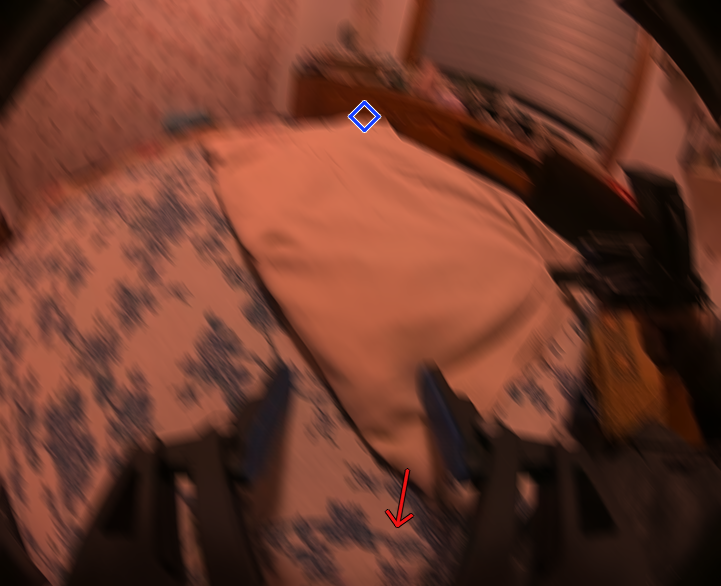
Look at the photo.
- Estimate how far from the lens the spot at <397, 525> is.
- ~8.7 cm
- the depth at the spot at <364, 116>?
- ~138.6 cm
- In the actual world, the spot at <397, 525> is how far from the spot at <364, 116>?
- ~175.6 cm
